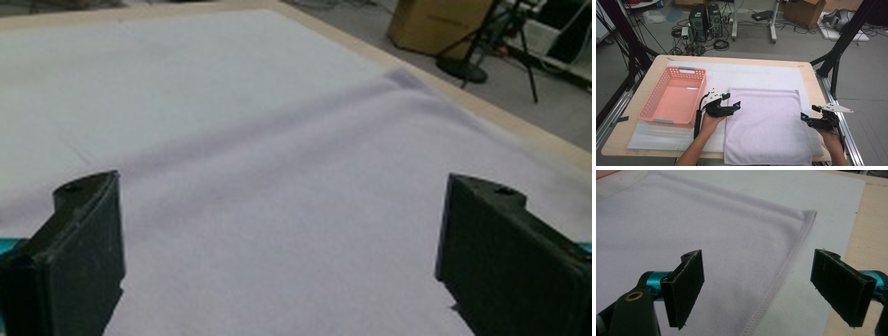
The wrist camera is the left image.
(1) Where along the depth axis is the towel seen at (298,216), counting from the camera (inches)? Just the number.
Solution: 10.1
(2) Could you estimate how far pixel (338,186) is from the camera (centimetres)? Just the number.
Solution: 29.1
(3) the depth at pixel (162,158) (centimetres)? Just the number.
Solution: 26.3
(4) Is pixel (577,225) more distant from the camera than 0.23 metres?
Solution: yep
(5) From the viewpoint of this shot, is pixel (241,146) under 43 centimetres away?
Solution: yep
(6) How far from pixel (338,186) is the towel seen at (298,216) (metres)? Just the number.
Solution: 0.045
